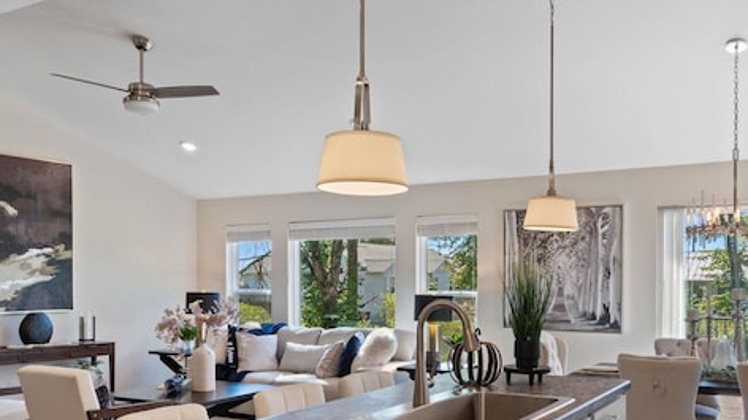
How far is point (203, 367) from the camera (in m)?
4.95
